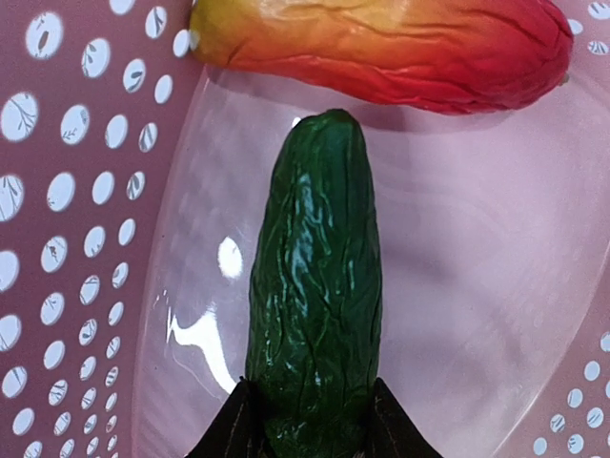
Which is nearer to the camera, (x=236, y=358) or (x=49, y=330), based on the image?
(x=49, y=330)

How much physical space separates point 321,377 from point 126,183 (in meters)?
0.073

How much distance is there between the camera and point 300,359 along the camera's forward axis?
73mm

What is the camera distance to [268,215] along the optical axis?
7.8 cm

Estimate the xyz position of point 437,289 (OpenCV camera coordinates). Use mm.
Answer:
(48, 23, 111)

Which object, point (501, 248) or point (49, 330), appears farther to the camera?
point (501, 248)

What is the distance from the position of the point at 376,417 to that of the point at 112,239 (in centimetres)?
8.7

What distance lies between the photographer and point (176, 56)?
0.080 m

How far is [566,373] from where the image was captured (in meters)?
0.108

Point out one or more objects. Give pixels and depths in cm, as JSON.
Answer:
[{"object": "cucumber", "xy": [319, 287], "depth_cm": 7.2}]

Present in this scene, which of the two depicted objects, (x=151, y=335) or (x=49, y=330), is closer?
(x=49, y=330)

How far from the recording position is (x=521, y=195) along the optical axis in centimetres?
10.4

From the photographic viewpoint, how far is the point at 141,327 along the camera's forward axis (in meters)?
0.115

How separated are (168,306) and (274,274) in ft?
0.211

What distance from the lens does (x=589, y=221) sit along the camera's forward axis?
104 mm

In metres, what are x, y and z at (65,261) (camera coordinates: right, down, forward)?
(-0.059, 0.008, 0.064)

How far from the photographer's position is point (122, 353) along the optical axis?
10.4 centimetres

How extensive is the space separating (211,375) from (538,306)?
0.461ft
